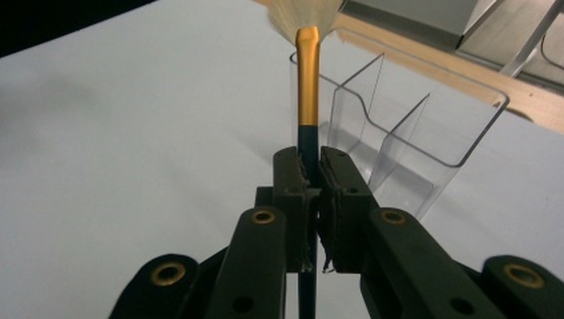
> Please tell me the depth of the fan brush located at x=306, y=80 as seen from the camera.
Close to 9.3 centimeters.
> distance camera the spot at x=153, y=137
About 29.9 centimeters.
> Distance of the spot at x=523, y=87 from the lens?
Close to 36.1 centimeters.
> The spot at x=298, y=261 or the spot at x=506, y=57: which one is nearer the camera?
The spot at x=298, y=261 is closer.
